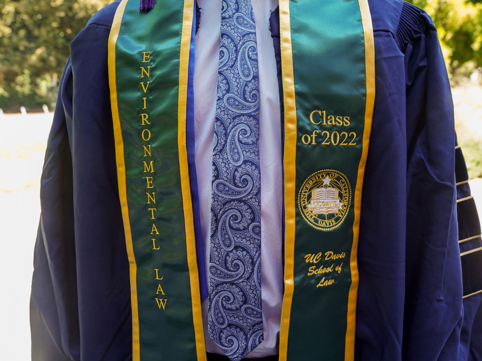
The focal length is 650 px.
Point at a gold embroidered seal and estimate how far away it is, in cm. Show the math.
Location: (325, 199)
Edge pixels: (318, 228), (332, 169)
Span in the image = sqrt((332 - 318)^2 + (228 - 169)^2) = 61 px
Physical span: about 8.5 cm
Depth = focal length * physical span / span in the image = 650 * 8.5 / 61 = 90.6 cm
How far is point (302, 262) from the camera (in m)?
0.893
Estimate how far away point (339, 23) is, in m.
0.896
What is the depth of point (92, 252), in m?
0.924
